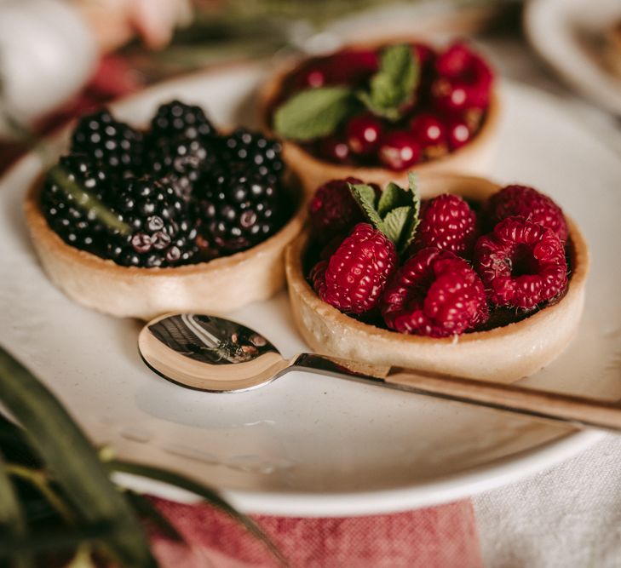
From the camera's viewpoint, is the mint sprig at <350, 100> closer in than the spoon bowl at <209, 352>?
No.

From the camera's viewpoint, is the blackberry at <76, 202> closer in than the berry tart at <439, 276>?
No.

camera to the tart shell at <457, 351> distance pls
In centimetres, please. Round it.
26 cm.

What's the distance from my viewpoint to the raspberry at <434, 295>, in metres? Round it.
0.25 m.

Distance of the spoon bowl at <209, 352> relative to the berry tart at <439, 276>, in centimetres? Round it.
6 cm.

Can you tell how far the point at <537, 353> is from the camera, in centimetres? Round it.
27 cm.

